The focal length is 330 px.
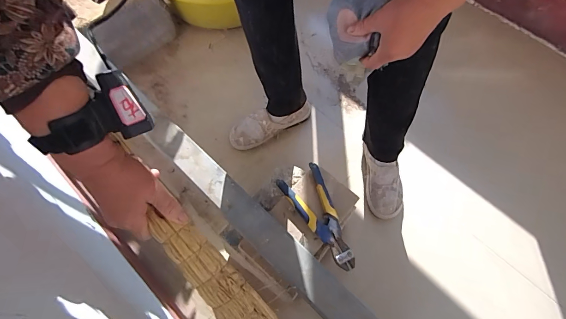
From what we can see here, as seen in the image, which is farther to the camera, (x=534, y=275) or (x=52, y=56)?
(x=534, y=275)

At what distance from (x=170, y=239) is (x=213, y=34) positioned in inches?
32.74

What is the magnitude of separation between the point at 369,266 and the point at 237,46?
2.490ft

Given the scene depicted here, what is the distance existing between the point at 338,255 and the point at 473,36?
100.9cm

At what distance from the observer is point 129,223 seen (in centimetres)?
36.5

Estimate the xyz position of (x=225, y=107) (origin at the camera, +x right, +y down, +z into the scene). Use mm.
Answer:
(-172, -154, 973)

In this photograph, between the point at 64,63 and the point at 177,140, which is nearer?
the point at 64,63

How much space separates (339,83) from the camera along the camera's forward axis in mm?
982

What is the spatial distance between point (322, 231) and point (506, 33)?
1023 millimetres

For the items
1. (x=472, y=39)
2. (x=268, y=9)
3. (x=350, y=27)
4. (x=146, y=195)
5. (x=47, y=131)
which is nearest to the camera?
(x=47, y=131)

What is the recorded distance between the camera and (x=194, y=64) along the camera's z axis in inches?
40.66

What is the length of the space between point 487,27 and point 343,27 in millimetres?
937

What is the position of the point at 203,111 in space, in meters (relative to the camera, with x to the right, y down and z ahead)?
(-0.233, -0.142, 0.966)

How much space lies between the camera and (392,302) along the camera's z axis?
28.19 inches

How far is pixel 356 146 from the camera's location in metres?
0.892

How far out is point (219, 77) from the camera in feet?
3.360

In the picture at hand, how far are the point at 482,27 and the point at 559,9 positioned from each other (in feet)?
0.697

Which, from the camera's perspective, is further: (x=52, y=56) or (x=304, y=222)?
(x=304, y=222)

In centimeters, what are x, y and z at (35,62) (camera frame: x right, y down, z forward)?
(-20.0, -7.8, 26.5)

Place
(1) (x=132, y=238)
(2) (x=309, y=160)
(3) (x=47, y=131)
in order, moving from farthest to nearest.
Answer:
1. (2) (x=309, y=160)
2. (1) (x=132, y=238)
3. (3) (x=47, y=131)

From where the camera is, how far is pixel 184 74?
1016 mm

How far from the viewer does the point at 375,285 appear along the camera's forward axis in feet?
2.431

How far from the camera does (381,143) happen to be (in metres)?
0.756
